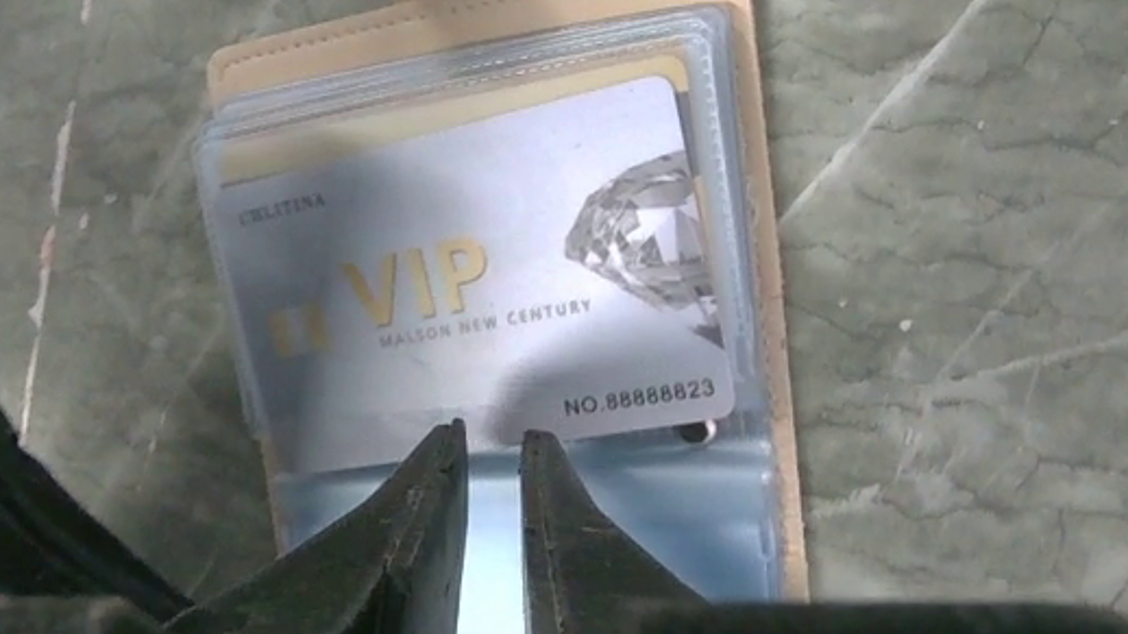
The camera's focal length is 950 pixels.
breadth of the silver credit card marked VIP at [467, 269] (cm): 5.4
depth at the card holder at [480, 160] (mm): 155
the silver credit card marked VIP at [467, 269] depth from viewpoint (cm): 15.9
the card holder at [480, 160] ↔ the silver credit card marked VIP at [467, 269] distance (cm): 1.8
